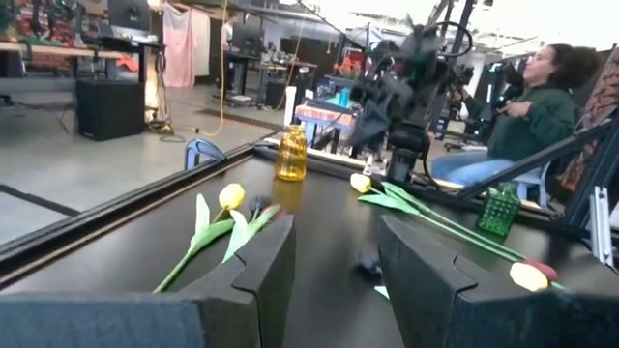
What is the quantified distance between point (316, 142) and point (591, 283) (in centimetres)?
155.1

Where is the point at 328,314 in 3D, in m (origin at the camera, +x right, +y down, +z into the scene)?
(0.017, 0.144, 0.325)

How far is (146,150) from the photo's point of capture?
3.112 metres

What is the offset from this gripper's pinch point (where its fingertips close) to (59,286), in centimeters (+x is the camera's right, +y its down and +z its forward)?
(-25.7, 8.9, 19.4)

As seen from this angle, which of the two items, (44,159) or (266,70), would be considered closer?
(44,159)

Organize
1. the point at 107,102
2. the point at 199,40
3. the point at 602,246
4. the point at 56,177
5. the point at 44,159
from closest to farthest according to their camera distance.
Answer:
the point at 602,246 < the point at 56,177 < the point at 44,159 < the point at 107,102 < the point at 199,40

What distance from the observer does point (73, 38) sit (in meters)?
3.012

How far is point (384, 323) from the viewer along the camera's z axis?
0.326 m

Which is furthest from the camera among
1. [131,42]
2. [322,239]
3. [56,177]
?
[131,42]

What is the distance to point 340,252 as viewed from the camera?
440 millimetres

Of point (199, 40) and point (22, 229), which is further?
point (199, 40)

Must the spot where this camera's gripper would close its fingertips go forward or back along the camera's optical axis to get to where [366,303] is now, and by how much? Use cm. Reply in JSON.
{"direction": "forward", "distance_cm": 24.2}

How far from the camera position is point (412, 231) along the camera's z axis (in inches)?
3.52

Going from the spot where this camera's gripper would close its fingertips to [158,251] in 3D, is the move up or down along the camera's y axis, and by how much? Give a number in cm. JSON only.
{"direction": "down", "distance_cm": 7.1}

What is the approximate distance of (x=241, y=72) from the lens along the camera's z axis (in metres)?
5.363

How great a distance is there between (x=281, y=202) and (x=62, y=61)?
371.8 centimetres

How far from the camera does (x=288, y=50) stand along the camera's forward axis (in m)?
5.134

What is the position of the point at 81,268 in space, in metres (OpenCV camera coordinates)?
(-0.244, 0.097, 0.330)

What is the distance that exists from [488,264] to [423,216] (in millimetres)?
148

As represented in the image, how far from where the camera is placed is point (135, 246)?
0.378m

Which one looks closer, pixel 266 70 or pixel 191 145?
pixel 191 145

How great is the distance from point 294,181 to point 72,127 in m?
3.632

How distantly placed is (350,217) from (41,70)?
374.5 cm

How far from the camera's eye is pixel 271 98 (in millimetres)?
5464

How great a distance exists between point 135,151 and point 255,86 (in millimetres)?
2870

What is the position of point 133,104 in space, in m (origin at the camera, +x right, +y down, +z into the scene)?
(-1.915, -0.775, 3.355)

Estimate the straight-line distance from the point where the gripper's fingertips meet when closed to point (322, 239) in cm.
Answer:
36.3
